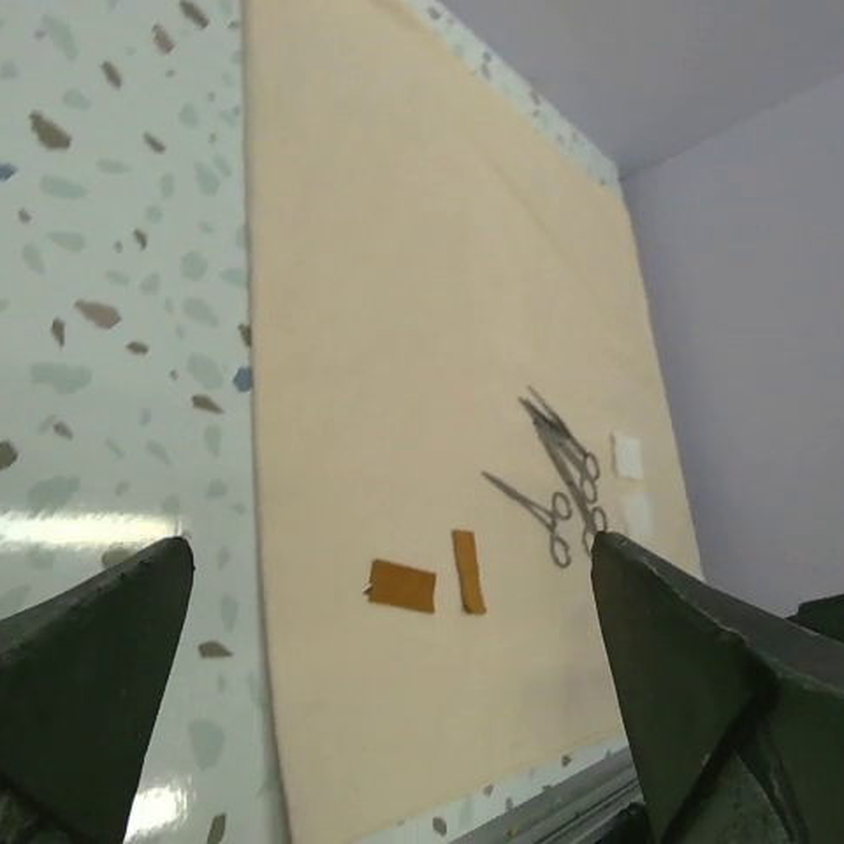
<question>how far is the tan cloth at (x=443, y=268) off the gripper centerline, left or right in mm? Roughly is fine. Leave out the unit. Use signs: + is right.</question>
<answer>+22</answer>
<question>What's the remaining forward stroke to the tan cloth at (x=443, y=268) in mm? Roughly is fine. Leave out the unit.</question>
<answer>373</answer>
